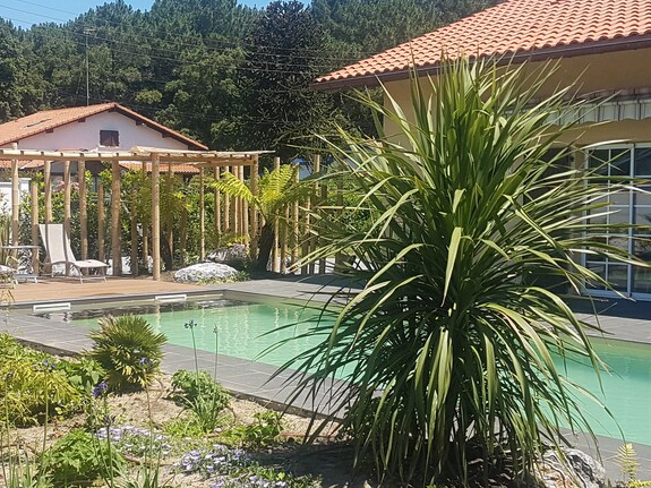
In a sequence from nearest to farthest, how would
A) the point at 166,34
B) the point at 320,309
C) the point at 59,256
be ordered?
the point at 320,309 → the point at 59,256 → the point at 166,34

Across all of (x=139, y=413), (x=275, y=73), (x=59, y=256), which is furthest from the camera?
(x=275, y=73)

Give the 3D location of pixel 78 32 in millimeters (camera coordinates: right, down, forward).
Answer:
(-14376, -12317, 56842)

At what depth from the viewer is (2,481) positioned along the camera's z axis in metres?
5.19

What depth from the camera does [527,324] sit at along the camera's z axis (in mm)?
4860

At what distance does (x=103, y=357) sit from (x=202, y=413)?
4.75 feet

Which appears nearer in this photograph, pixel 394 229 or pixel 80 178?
pixel 394 229

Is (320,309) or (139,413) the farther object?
(139,413)

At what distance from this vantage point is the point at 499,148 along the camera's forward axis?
5052 millimetres

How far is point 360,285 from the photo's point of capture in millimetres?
5769

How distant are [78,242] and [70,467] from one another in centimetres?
1597

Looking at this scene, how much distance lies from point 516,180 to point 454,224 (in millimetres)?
383

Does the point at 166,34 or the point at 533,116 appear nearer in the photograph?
the point at 533,116

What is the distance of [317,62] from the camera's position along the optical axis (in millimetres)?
40765

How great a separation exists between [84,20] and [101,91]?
9.30 meters

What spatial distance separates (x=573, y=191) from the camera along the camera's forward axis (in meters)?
5.20

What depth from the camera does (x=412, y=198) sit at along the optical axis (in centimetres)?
519

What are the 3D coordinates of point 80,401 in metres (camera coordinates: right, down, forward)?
(-1.67, 1.07, 6.61)

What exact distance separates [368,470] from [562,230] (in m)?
1.66

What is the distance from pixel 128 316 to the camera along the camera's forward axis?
7.88m

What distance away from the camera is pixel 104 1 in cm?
6101

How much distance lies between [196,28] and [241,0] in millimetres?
5631

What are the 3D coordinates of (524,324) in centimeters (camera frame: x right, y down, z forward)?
(97, 39, 484)
